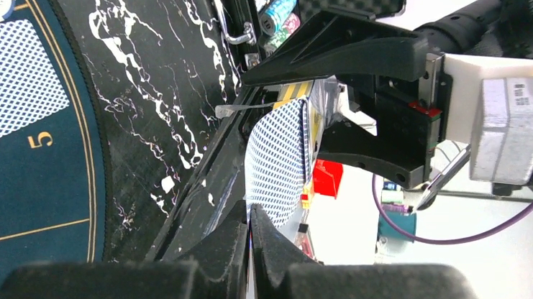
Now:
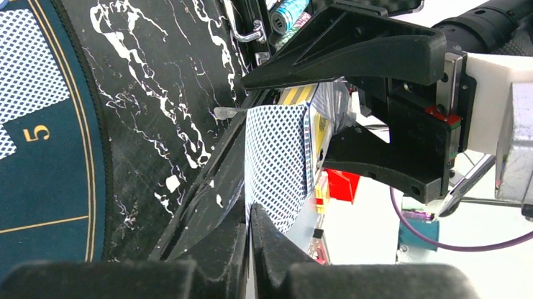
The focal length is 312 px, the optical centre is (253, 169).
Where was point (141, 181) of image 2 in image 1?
[138, 183]
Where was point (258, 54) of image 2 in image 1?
[248, 56]
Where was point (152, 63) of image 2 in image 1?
[147, 67]
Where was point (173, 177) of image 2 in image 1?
[168, 178]
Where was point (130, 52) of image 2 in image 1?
[127, 56]
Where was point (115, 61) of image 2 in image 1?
[113, 66]
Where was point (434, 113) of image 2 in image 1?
moved
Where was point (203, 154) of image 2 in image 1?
[195, 154]
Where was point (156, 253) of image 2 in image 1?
[152, 252]
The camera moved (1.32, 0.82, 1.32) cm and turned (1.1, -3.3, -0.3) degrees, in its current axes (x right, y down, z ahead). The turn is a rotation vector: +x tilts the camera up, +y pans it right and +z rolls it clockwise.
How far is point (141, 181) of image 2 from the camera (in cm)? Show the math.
Match in image 1: (138, 183)
Lens distortion: small
With the camera's turn undone = (138, 183) rotated by (-1.1, 3.3, 0.3) degrees = (158, 188)
Disparity in x = 158 - 141 = 17 px
Pixels from centre = 158 - 253 = -95 px
Depth = (focal length * move right - pixels from centre * move ahead) / disparity = (312 * 1.32 - (-95) * 1.32) / 17 = (411.84 - (-125.4)) / 17 = 537.24 / 17 = 31.6 cm
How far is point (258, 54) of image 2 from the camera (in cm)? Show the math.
Match in image 1: (248, 56)
Lens distortion: small
With the camera's turn undone = (248, 56) rotated by (-1.1, 3.3, 0.3) degrees = (267, 63)
Disparity in x = 267 - 258 = 9 px, too small to triangulate
Estimated depth ~ 48.8 cm
